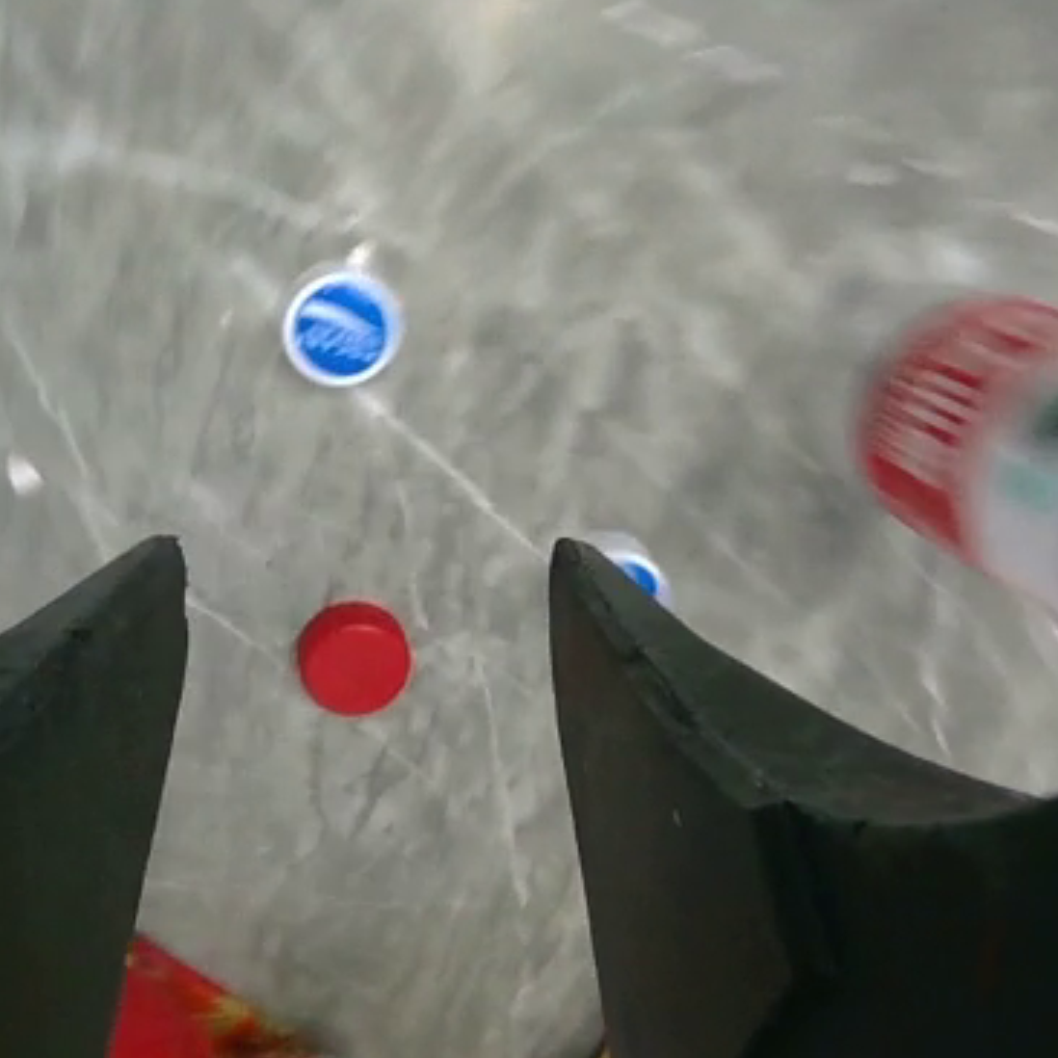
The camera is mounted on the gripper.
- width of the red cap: 1.3 inches
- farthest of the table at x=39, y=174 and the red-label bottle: the table
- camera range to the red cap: 12.6 inches
